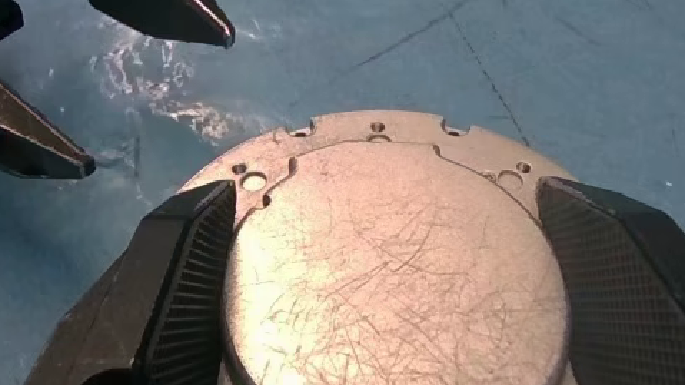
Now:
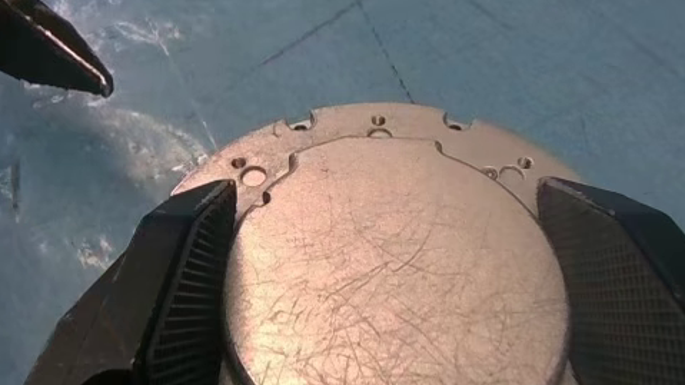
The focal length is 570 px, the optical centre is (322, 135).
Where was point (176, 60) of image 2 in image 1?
[280, 57]
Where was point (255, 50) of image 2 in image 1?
[353, 52]
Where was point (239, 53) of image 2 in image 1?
[338, 54]
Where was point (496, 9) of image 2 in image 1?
[584, 26]
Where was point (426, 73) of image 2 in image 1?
[517, 81]
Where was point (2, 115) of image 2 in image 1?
[123, 96]
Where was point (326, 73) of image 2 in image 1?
[421, 76]
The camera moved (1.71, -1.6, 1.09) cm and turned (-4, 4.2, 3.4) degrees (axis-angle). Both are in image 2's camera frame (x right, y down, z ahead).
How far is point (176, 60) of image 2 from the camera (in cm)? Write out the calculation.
In image 1: (280, 57)
Lens distortion: small
With the camera's turn undone = (280, 57) rotated by (4, -4.2, -3.4) degrees = (231, 19)
Parallax in x = 231 - 176 = 55 px
Pixels from centre = 231 - 322 = -91 px
Depth = (focal length × move right - pixels from centre × move ahead) / parallax = (570 × 1.71 - (-91) × 1.09) / 55 = (974.7 - (-99.19)) / 55 = 1073.89 / 55 = 19.5 cm
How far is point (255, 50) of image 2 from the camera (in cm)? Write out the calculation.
In image 1: (353, 52)
Lens distortion: small
With the camera's turn undone = (353, 52) rotated by (4, -4.2, -3.4) degrees = (305, 11)
Parallax in x = 305 - 255 = 50 px
Pixels from centre = 305 - 322 = -17 px
Depth = (focal length × move right - pixels from centre × move ahead) / parallax = (570 × 1.71 - (-17) × 1.09) / 50 = (974.7 - (-18.53)) / 50 = 993.23 / 50 = 19.9 cm
